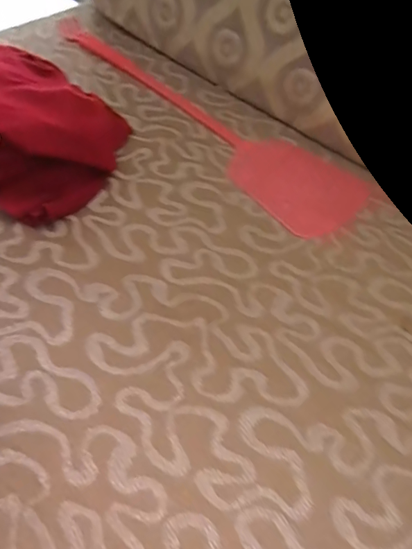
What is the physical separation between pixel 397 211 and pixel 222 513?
387 mm

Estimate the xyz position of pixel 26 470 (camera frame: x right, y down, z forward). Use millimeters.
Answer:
(-132, 143, 313)

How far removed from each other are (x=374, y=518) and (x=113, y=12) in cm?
74.3

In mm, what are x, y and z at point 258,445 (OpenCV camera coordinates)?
(41, 133, 333)

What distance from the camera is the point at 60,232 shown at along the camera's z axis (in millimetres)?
456

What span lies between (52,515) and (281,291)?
0.874 ft

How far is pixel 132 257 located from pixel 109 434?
7.02 inches

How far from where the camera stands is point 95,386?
35.0 centimetres

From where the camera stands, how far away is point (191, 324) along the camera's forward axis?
393mm

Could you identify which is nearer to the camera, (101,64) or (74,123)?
(74,123)

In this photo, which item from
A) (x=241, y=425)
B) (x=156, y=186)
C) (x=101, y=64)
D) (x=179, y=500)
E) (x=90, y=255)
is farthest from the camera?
(x=101, y=64)

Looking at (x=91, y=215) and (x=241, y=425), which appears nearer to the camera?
(x=241, y=425)

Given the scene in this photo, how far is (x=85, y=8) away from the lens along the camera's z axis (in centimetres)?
73.8

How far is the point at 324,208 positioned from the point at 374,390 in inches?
9.22

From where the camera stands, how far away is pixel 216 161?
0.530 meters

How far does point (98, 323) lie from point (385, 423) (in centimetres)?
25.9

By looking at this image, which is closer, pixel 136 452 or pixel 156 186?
pixel 136 452

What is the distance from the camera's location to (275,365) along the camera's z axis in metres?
0.376

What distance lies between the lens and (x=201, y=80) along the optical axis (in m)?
0.634

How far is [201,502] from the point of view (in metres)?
0.307

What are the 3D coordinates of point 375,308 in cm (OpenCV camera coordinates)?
(16.7, 3.3, 42.0)

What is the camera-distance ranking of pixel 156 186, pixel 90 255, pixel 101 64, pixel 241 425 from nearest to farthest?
1. pixel 241 425
2. pixel 90 255
3. pixel 156 186
4. pixel 101 64

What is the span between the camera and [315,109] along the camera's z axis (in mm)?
545
